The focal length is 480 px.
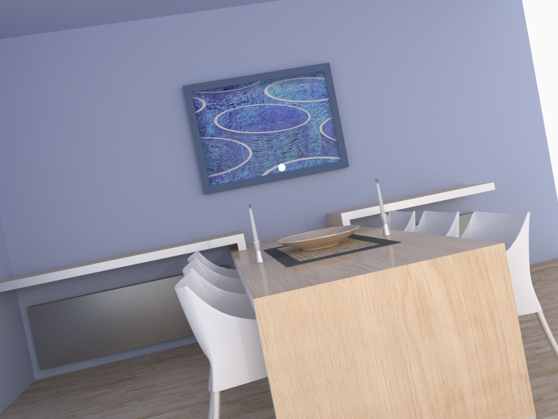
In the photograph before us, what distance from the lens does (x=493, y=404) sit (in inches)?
74.0

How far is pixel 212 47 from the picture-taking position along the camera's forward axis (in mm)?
4043

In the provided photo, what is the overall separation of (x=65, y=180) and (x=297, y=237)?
206cm

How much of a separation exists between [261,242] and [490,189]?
75.0 inches

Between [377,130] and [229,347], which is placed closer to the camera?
[229,347]

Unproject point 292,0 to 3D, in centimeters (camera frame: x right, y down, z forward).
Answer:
(12, -178, 414)

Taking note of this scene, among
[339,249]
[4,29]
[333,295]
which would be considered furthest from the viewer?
[4,29]

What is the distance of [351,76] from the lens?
13.8 ft

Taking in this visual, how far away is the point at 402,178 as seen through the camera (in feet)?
14.0

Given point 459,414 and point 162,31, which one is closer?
point 459,414

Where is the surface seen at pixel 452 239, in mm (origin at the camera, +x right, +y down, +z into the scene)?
(791, 138, 2202)

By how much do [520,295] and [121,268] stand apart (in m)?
2.99

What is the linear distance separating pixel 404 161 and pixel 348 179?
0.53 metres

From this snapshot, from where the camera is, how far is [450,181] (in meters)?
4.34

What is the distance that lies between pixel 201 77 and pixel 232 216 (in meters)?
1.19

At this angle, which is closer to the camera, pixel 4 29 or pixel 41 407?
pixel 41 407

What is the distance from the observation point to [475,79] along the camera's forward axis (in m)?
4.37

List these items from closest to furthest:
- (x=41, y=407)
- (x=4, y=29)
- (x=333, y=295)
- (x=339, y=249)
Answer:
1. (x=333, y=295)
2. (x=339, y=249)
3. (x=41, y=407)
4. (x=4, y=29)

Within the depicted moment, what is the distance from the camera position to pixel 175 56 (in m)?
4.00

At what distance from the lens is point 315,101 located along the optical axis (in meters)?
4.09

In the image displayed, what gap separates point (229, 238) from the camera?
3.61 m

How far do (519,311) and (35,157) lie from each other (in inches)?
140

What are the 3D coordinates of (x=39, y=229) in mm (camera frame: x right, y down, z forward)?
(-1910, 159, 3855)
